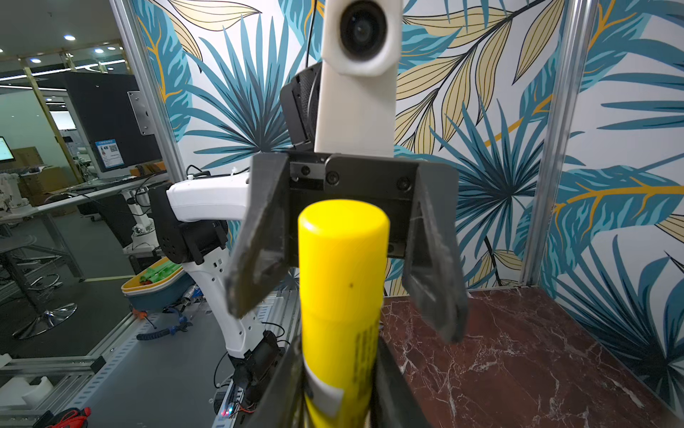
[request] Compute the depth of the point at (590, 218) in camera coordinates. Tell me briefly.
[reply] Estimated at 56.0 centimeters.
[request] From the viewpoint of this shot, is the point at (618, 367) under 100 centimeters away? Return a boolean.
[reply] true
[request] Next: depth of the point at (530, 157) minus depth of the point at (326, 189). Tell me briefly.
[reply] by 51.0 centimeters
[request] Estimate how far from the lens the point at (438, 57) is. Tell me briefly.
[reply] About 56.4 centimeters from the camera.
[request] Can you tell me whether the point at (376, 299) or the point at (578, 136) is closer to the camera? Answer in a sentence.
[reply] It's the point at (376, 299).
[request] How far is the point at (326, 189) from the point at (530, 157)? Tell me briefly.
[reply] Looks like 74.5 centimeters.
